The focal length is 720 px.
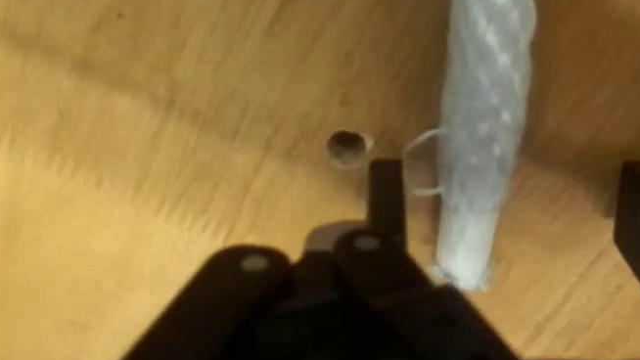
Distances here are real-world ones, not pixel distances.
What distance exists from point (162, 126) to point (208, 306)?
0.078 m

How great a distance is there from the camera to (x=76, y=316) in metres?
0.219

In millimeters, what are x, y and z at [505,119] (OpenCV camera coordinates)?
(39, -13, 149)

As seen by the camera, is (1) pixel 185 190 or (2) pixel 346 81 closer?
(2) pixel 346 81

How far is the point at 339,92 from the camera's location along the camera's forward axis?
0.164 meters

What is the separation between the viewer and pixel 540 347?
200 mm

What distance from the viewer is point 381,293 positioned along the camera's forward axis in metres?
0.107

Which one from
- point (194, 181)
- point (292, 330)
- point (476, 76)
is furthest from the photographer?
point (194, 181)

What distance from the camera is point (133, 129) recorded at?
0.585 ft

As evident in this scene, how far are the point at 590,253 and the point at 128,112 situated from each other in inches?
4.72

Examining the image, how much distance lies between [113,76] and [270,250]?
7.3 centimetres

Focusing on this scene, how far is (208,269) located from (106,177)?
0.081 metres

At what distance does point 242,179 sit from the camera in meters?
0.183

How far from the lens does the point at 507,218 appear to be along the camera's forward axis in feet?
0.582

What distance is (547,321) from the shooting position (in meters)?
0.195

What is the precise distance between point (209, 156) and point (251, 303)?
7.7 cm

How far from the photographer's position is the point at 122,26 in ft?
0.535

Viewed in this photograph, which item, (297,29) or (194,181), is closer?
(297,29)

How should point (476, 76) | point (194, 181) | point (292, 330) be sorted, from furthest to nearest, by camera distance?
point (194, 181) > point (476, 76) > point (292, 330)

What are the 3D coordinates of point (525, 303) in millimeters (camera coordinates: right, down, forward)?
(56, 33, 192)

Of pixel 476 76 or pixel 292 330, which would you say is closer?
pixel 292 330

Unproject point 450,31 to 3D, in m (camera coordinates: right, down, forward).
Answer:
(0.027, -0.031, 0.146)

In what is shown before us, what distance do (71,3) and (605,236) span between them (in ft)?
0.451
